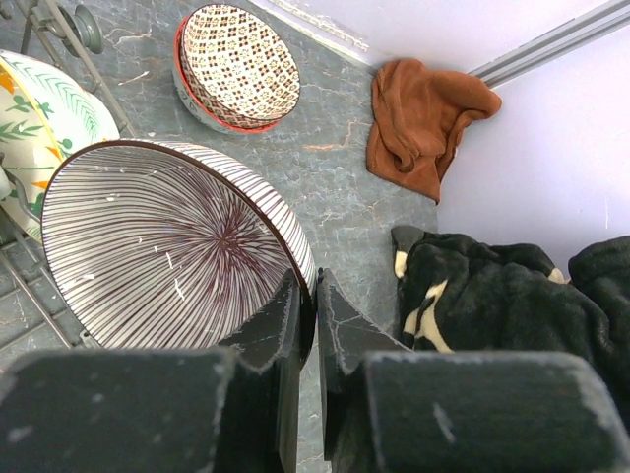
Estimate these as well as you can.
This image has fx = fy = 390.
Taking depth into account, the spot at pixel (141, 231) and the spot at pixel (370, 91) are 500 millimetres apart.
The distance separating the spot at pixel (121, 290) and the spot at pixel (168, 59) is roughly 286 millimetres.
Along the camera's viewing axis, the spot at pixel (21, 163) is 186 millimetres out.
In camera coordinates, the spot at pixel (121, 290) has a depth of 173 millimetres.
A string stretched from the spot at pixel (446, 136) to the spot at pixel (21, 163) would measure 630 millimetres.
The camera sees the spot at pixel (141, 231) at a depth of 172 millimetres.
